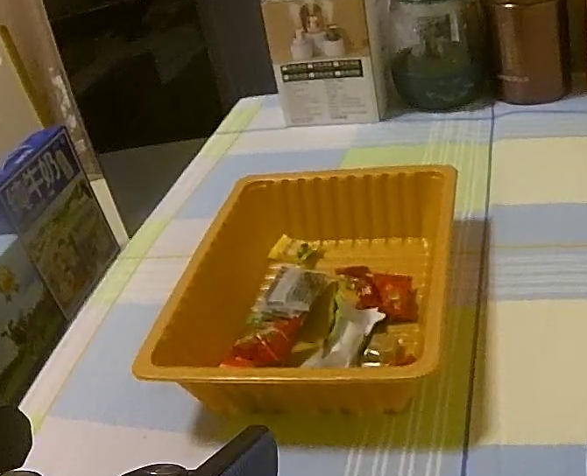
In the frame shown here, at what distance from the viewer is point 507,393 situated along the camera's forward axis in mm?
427

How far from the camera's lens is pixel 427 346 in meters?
0.40

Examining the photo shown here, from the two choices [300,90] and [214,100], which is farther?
[214,100]

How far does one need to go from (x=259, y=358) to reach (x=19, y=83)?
1442 mm

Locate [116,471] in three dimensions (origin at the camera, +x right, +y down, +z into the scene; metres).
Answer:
(-0.139, 0.169, 0.458)

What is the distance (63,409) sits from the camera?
0.53 m

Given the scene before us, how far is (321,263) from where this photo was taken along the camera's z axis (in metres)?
0.61

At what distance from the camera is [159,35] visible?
108.0 centimetres

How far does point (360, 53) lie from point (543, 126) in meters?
0.24

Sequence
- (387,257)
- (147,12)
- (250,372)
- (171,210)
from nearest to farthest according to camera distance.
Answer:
(250,372) → (387,257) → (171,210) → (147,12)

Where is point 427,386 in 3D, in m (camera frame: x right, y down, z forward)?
(0.095, 0.107, 0.456)

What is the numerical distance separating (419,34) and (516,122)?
0.17 meters

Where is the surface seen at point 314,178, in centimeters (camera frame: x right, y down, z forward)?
(2.0, -5.6, 62.2)

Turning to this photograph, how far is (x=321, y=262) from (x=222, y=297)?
0.11 meters

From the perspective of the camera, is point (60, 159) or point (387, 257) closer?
point (387, 257)

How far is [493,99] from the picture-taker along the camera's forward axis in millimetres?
834

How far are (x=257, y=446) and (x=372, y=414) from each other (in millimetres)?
347

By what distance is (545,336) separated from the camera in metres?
0.46

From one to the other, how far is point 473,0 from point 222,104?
1.635 feet

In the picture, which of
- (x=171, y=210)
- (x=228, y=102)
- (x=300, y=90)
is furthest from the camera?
(x=228, y=102)

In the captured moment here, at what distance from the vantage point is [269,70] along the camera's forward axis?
4.273ft

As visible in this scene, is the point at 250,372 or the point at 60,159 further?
the point at 60,159

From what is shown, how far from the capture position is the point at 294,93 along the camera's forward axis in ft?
2.82
